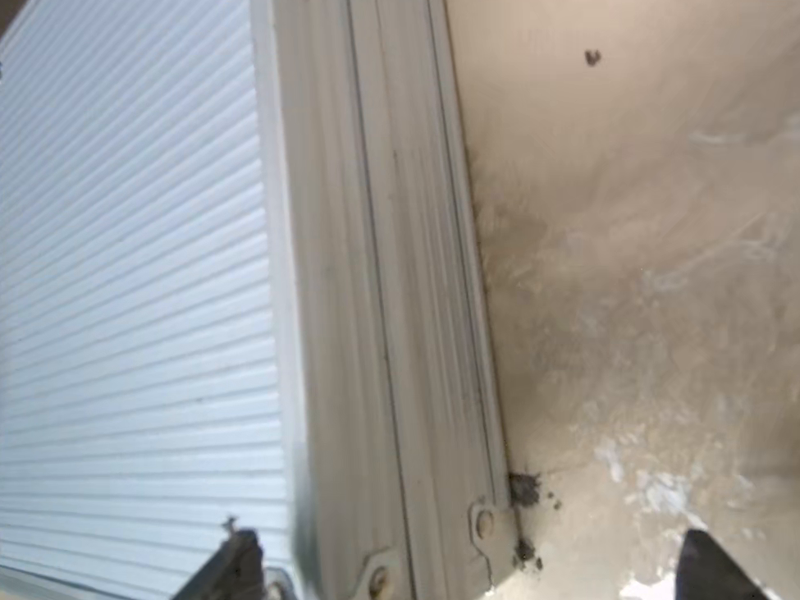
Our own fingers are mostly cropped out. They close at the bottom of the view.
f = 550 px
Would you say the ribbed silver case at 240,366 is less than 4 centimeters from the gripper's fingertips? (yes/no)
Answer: No.
